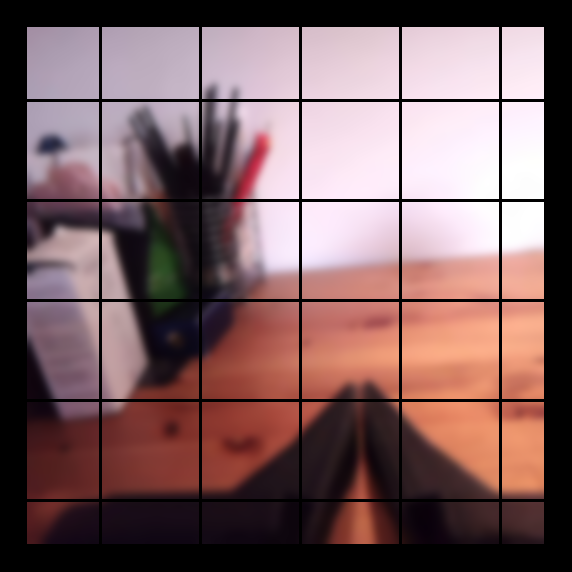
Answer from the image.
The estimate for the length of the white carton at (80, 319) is 16.9 cm.
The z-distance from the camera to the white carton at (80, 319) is 40.3 cm.
